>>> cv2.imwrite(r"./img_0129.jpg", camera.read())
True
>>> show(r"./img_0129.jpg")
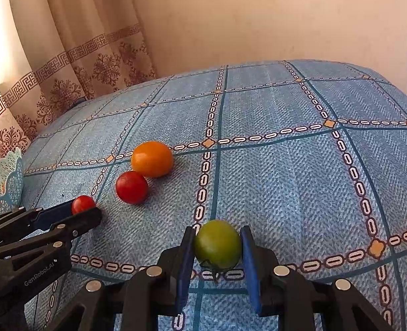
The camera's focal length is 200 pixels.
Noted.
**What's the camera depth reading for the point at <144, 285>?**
Approx. 0.067 meters.

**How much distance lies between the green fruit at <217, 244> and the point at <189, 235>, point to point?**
Approx. 0.017 meters.

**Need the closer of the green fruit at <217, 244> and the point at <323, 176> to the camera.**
The green fruit at <217, 244>.

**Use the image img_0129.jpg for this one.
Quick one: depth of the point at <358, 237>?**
Approx. 0.098 meters.

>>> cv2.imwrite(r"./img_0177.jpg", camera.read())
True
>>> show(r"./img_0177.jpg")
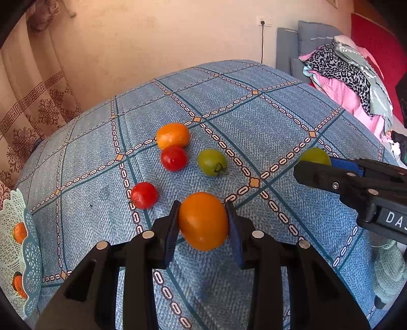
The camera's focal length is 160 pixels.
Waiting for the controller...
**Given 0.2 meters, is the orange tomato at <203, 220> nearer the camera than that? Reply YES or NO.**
YES.

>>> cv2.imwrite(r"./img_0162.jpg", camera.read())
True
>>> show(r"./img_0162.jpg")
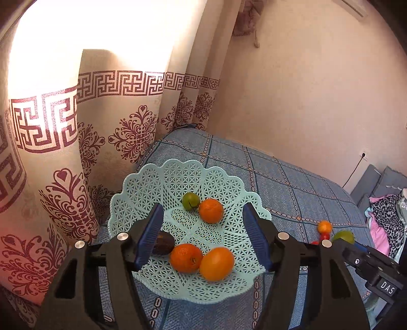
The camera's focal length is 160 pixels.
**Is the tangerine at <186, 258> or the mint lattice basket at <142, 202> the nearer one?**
The tangerine.

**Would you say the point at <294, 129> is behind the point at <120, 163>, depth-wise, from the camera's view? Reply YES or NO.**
YES.

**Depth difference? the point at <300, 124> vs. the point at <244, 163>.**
Approx. 0.553 meters.

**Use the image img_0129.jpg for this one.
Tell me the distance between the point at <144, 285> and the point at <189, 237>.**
Approx. 0.043 meters.

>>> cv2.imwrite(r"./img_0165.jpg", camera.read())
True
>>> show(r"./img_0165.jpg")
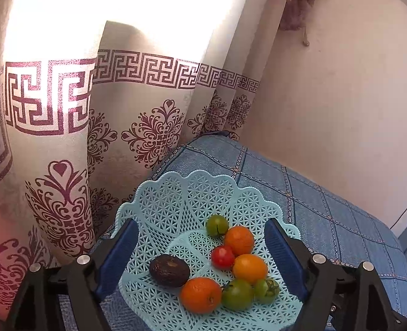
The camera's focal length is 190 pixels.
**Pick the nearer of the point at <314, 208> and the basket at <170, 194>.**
The basket at <170, 194>.

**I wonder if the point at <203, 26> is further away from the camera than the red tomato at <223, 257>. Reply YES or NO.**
YES.

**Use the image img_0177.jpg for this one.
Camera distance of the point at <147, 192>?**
Approx. 0.140 meters.

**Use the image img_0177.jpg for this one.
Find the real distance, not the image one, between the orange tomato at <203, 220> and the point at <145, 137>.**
Approx. 0.165 meters.

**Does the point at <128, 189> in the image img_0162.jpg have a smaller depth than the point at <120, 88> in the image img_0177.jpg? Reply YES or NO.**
YES.

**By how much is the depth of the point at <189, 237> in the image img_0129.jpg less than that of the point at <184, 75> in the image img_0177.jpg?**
0.262 meters.

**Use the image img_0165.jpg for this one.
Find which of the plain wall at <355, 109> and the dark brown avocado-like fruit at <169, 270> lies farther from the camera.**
The plain wall.

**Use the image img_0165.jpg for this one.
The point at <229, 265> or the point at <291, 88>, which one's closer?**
The point at <229, 265>.

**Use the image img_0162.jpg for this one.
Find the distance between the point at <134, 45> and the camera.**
Approx. 0.200 meters.

